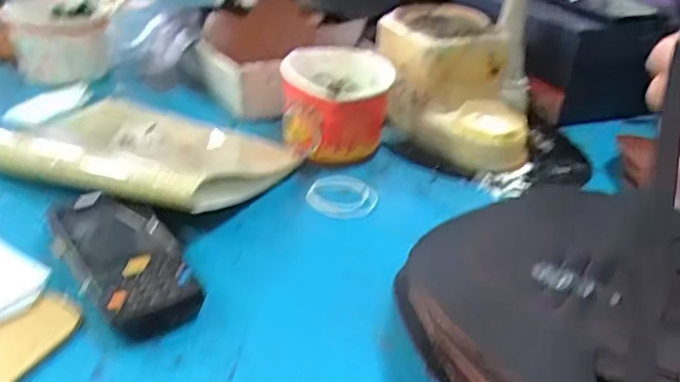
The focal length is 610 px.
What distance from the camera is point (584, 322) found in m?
0.333

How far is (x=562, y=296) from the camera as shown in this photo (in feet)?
1.157

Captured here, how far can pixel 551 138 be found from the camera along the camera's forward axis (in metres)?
0.651

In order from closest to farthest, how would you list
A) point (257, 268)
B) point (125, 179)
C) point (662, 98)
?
point (662, 98)
point (257, 268)
point (125, 179)

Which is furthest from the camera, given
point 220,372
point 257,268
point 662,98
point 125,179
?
point 125,179

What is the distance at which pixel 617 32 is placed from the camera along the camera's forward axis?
67.0 cm

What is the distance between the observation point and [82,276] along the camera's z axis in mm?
414

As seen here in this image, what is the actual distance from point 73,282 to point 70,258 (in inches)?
0.79

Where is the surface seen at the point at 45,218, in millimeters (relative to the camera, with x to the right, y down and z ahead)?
(-222, 21, 461)

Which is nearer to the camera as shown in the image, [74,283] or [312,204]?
[74,283]

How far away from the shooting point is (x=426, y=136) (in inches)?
25.00

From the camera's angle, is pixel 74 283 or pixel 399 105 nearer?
pixel 74 283

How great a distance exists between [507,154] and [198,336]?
0.338 meters

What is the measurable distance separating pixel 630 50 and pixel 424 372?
20.36 inches

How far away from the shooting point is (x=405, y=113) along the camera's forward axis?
65.3cm

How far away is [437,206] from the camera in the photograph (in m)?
0.553

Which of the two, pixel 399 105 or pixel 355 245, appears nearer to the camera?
pixel 355 245

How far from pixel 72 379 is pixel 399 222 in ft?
0.929

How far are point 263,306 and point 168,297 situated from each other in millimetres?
68

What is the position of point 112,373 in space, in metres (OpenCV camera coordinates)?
(-0.138, 0.110, 0.370)

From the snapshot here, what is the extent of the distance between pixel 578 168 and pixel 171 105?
0.491 metres

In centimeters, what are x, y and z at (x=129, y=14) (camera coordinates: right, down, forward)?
(-38.7, -32.4, 112.5)

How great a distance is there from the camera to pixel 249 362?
0.389 m
